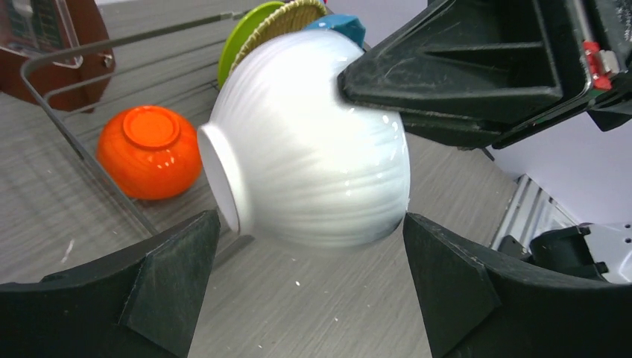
To pick up the orange bowl at column 149, row 151, how wide is it across? [inches]
Answer: 3.9 inches
Do you think the green plate at column 241, row 41 or the orange bowl at column 149, row 151 is closer to the camera?
Answer: the orange bowl
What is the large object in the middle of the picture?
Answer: It's a shiny white bowl, tipped on its side.
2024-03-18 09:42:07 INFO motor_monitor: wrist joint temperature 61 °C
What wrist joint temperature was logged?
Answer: 61 °C
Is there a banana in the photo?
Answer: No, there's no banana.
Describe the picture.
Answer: Black gripper parts surround a white bowl above a wooden surface, with an orange bowl and colourful dishes in a metal rack behind it and a second robot gripper on the right.
